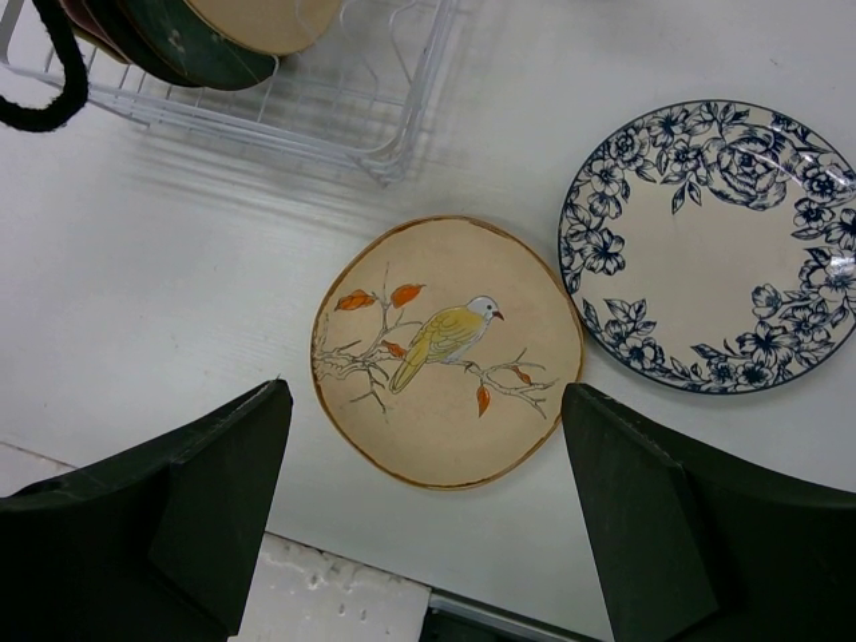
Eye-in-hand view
[request] left or right to line up w/ the bird-print bowl at pixel x=447, y=335?
[reply] right
[request] Sideways, where's the dish rack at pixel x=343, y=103 compared to the fingertips? Use m.
[reply] left: 0.071 metres
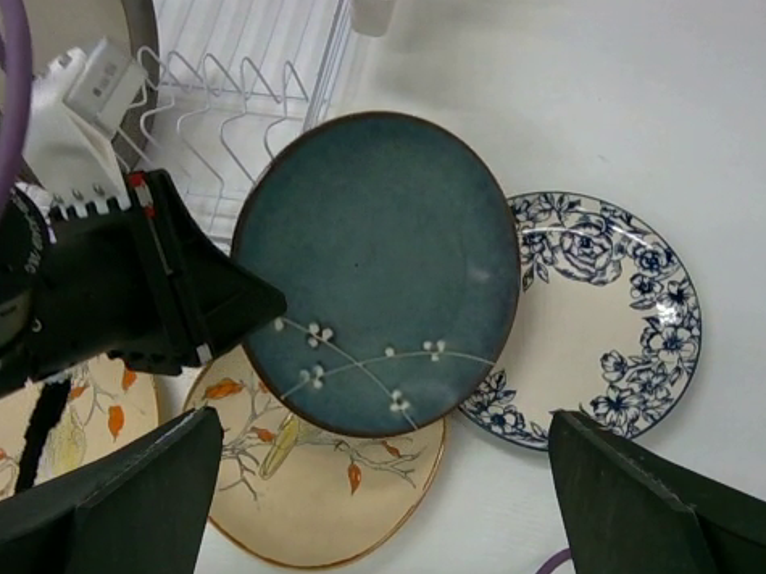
[request] Sideways, where's the dark teal bowl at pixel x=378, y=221 compared to the fingertips? Use m.
[reply] left: 0.004 metres
